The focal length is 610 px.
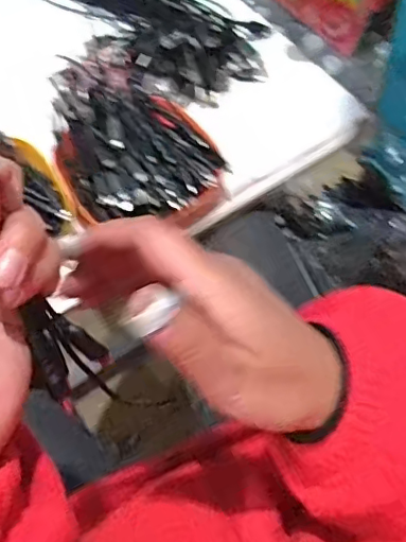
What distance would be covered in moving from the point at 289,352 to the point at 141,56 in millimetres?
409

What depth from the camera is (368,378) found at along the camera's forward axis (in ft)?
0.95

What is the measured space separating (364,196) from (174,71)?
550 millimetres

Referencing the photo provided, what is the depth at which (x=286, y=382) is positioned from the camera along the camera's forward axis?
10.89 inches

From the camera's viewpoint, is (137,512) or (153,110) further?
(153,110)

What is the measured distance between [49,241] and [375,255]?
73.7 centimetres

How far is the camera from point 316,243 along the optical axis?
36.95 inches

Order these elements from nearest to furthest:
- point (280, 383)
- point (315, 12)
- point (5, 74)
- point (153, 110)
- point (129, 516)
point (280, 383)
point (129, 516)
point (153, 110)
point (5, 74)
point (315, 12)

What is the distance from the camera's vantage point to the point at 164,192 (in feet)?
1.65

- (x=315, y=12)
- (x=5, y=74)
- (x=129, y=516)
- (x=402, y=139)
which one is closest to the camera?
(x=129, y=516)

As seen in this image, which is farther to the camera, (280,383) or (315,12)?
(315,12)

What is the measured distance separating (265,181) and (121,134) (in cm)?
13.9

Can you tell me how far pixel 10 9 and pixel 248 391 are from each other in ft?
1.89

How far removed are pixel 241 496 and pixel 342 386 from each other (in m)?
0.12

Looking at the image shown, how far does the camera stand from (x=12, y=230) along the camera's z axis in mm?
228

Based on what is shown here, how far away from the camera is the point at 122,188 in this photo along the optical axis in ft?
1.64

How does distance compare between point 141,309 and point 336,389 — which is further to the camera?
point 336,389

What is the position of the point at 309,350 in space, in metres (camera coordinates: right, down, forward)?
(0.049, 0.037, 0.293)

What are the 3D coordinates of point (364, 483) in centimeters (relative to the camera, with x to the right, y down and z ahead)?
(7.2, 9.5, 29.1)

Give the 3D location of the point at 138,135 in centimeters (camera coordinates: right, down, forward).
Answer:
(-5.6, -11.7, 51.6)

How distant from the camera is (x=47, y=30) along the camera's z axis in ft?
2.13

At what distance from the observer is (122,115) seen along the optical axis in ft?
1.71

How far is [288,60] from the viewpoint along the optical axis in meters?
0.64
